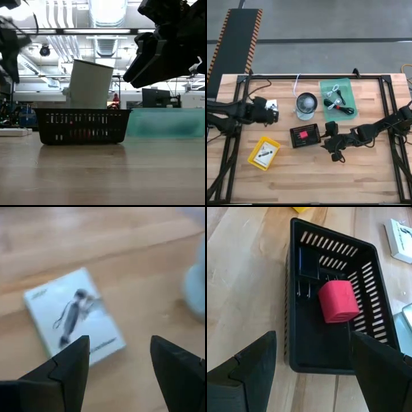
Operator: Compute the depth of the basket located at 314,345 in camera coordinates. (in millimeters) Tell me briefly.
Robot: The basket located at 314,345 sits 214 mm from the camera.
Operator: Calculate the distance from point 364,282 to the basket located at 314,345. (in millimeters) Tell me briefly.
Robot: The direct distance between point 364,282 and the basket located at 314,345 works out to 100 mm.
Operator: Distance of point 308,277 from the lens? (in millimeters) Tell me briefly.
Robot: In this image, the depth of point 308,277 is roughly 212 mm.
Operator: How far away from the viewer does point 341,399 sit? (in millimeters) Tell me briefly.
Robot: Relative to the camera, point 341,399 sits at a depth of 205 mm.
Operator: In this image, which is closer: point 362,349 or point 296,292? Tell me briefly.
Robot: In the comparison between point 362,349 and point 296,292, the closer to the camera is point 362,349.
